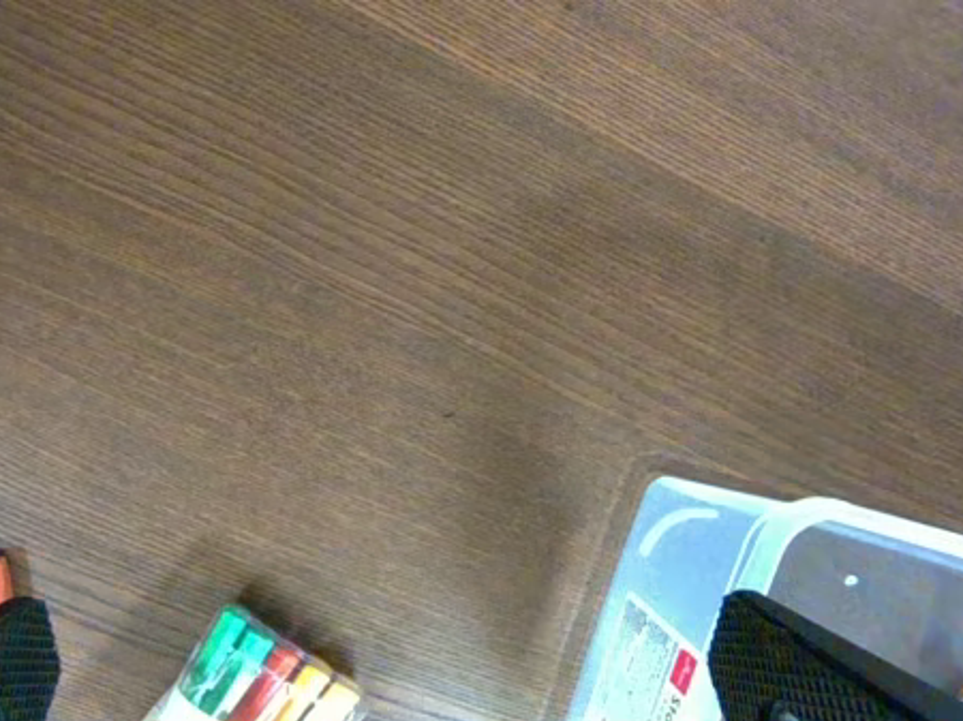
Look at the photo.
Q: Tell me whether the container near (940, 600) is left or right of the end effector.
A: Right.
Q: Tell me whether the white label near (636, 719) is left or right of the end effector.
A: Right.
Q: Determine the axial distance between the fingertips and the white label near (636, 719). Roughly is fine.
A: 0.09 m.
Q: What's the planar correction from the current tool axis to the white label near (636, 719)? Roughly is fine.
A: Right 0.08 m, down 0.13 m.
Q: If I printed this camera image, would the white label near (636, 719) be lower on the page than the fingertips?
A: Yes.
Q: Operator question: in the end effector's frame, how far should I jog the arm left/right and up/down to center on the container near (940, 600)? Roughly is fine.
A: Right 0.25 m, down 0.15 m.
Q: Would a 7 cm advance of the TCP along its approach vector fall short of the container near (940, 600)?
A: Yes.
